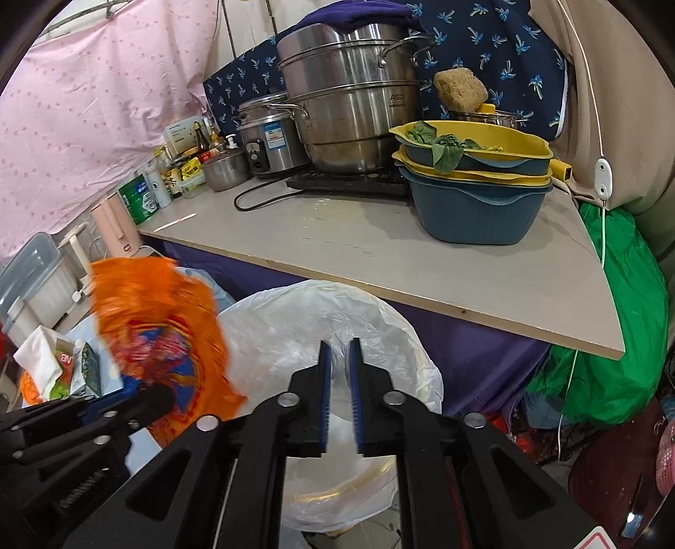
Query: Could you estimate how far the point at <293, 316> is from the camera, in centimeters?
Result: 33.7 cm
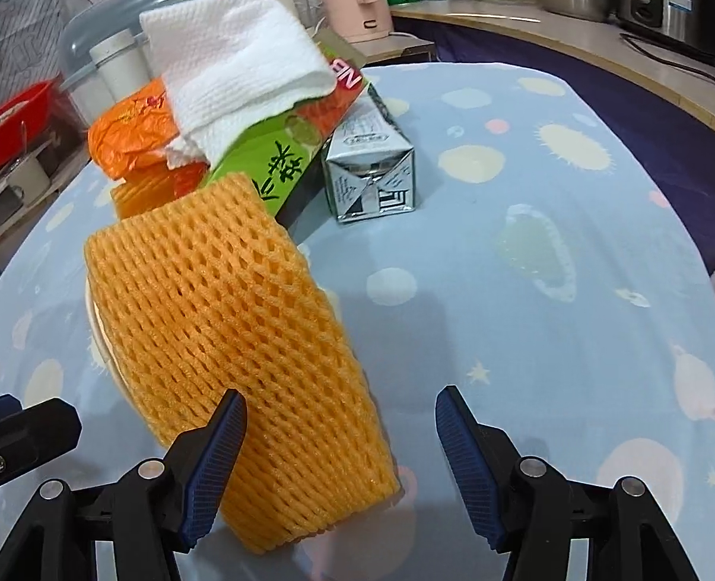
Query: Could you estimate how far the point at <570, 40> is from the camera, in centimeters?
Result: 36.0 cm
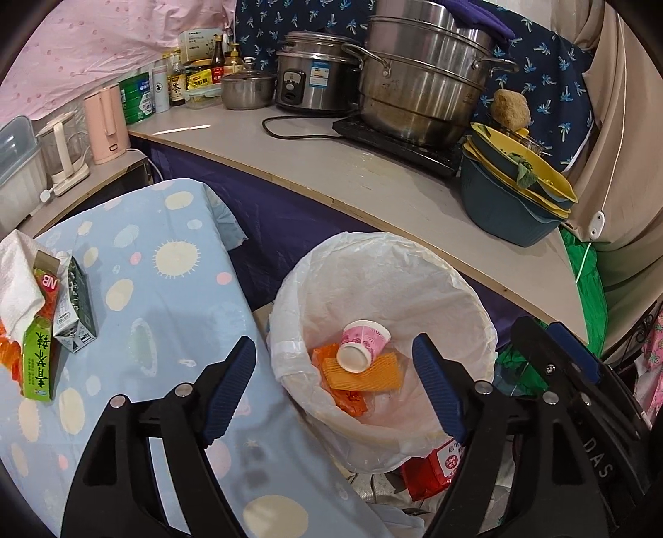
Query: Could you estimate how far the point at <297, 287> is from the camera, in centimeters?
Result: 22.7 cm
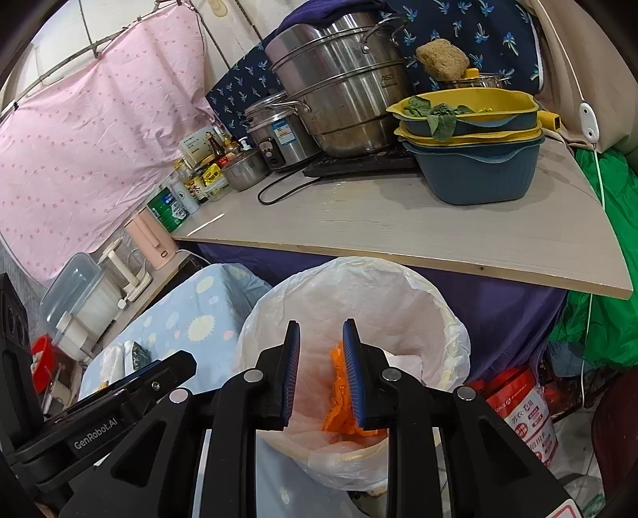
Query: Could you estimate how far the point at <312, 189> is from the camera, in centimeters?
Result: 56.4 cm
